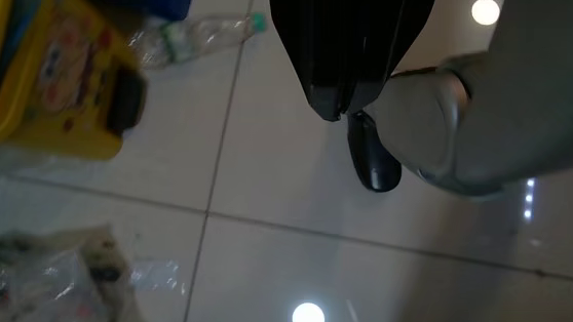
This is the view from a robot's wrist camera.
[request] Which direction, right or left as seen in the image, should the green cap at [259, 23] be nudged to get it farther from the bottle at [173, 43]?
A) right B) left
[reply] A)
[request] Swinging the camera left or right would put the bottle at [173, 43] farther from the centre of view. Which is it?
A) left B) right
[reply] B)
